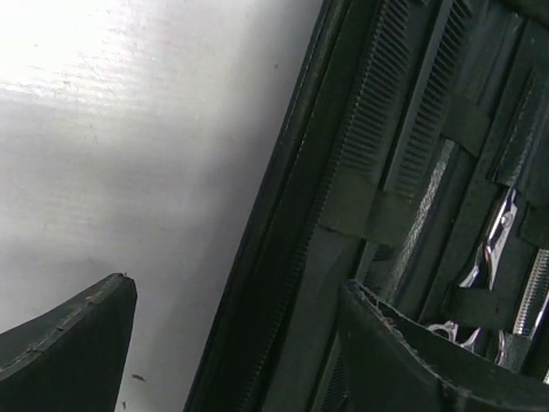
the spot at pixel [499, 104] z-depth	23 cm
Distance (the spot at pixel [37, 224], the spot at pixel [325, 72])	10 cm
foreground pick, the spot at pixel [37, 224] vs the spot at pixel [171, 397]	The spot at pixel [37, 224]
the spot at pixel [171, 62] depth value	17 cm
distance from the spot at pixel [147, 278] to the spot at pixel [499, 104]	17 cm
